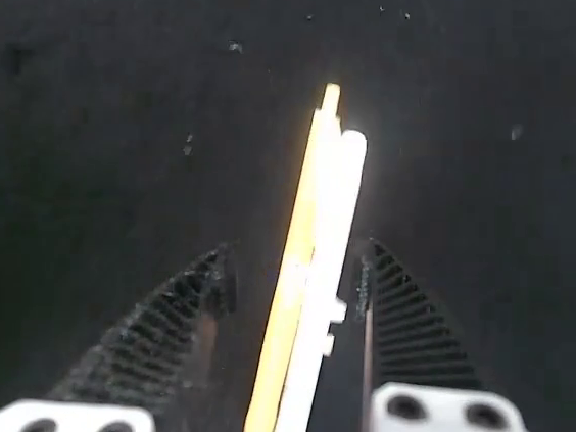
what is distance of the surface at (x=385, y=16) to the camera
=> It's about 7.0 in away.
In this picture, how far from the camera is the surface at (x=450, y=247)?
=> Close to 7.4 in.
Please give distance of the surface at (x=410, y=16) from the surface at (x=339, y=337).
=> My estimate is 5.0 in.
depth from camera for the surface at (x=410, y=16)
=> About 7.0 in from the camera.
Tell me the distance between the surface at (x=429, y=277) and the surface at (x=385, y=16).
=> roughly 4.0 in
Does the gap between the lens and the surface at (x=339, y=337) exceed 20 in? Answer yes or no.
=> no
